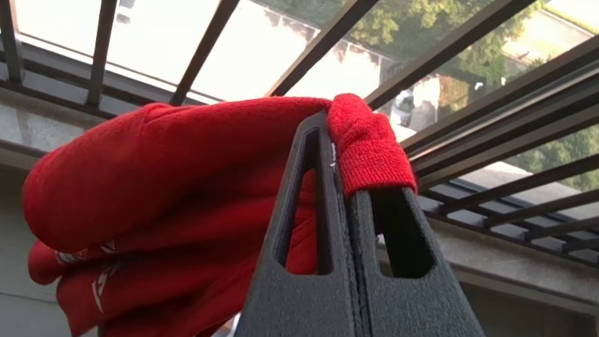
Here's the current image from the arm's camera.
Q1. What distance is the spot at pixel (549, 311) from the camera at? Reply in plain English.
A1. The scene depth at the spot at pixel (549, 311) is 171 cm.

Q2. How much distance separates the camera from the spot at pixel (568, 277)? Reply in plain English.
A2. The photo places the spot at pixel (568, 277) at a depth of 137 cm.

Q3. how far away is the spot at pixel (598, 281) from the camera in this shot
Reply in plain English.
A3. The estimated depth of the spot at pixel (598, 281) from the camera is 141 cm.

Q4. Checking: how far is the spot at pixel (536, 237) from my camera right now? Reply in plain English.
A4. The spot at pixel (536, 237) appears at a camera distance of 131 cm.

